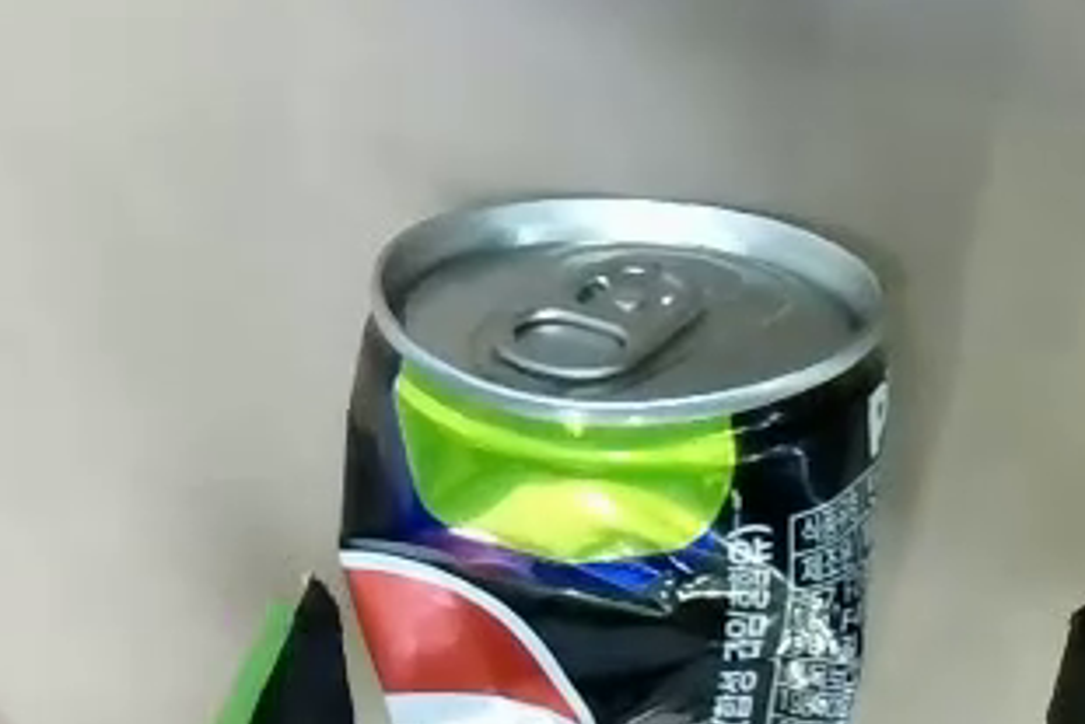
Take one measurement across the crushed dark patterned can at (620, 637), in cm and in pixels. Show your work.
True size ≈ 5.1 cm
Opposite edges: (358, 619), (860, 655)
Size in the image = √((860 - 358)² + (655 - 619)²) = 503 px
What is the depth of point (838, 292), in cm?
13.1
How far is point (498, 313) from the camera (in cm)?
12.0
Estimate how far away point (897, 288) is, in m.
0.146
